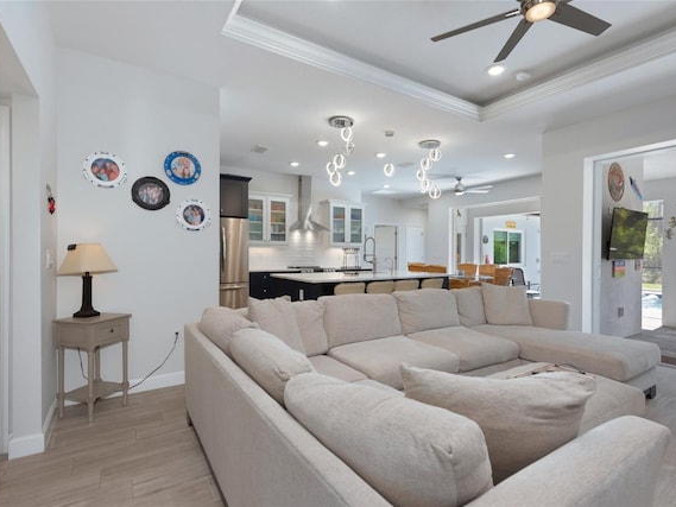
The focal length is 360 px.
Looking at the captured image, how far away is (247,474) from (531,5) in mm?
2757

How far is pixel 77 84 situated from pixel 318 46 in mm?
1959

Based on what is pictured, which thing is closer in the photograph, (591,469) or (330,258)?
(591,469)

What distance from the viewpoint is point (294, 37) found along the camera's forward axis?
115 inches

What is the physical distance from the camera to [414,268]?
7.56 meters

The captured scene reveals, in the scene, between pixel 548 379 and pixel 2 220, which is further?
pixel 2 220

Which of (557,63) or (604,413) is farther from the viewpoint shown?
(557,63)

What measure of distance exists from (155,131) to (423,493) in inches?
136

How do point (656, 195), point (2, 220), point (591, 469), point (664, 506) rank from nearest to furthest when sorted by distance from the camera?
point (591, 469), point (664, 506), point (2, 220), point (656, 195)

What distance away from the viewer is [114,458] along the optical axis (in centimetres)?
213

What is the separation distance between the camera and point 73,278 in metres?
2.85

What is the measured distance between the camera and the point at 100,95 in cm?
300

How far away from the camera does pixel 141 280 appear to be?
317 centimetres

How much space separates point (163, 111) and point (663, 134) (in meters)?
4.82

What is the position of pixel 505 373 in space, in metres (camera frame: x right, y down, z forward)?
(0.98, 0.70, 2.08)

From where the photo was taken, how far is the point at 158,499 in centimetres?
178

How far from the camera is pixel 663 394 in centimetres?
300

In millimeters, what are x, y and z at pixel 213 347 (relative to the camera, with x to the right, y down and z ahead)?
(-663, 500, 1940)

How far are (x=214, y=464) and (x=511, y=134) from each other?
4.93m

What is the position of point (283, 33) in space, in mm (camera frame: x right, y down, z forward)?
(-429, -1737, 2866)

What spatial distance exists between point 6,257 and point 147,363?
142cm

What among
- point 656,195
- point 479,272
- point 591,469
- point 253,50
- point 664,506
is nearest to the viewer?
point 591,469

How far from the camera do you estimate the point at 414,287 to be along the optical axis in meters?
4.53
